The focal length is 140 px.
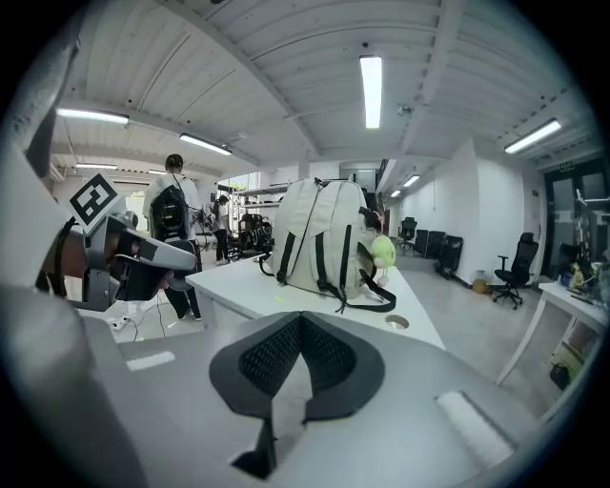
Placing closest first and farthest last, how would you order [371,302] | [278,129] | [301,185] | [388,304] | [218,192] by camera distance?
[388,304] → [371,302] → [301,185] → [278,129] → [218,192]

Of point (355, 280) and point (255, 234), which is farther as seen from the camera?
point (255, 234)

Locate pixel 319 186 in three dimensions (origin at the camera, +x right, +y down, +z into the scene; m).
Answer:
(0.064, -0.214, 0.533)

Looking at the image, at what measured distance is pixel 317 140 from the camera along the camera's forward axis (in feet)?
9.34

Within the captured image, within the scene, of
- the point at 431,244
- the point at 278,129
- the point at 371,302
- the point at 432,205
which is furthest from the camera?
the point at 432,205

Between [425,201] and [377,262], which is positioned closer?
[377,262]

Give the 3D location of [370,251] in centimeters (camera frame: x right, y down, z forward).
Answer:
(18.4, 2.7, 37.3)

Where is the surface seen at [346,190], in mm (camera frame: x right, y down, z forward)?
(156, -186, 490)

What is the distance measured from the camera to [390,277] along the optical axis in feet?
1.75

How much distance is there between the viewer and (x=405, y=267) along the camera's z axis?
3044 mm

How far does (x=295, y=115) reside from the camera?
5.928 ft

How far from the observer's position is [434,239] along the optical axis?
8.928ft

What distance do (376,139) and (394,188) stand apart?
7.409 ft

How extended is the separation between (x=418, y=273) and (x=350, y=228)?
11.126 ft

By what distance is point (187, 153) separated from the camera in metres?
2.69

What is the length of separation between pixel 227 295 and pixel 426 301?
236.3 centimetres

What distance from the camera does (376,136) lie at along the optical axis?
244.9cm

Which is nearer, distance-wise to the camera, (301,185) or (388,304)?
(388,304)

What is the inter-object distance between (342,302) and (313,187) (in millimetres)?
415

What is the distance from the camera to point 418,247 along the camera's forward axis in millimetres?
3247

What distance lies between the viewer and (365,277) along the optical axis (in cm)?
36.9

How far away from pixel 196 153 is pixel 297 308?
4.37 m

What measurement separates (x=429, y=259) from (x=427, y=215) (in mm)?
1506
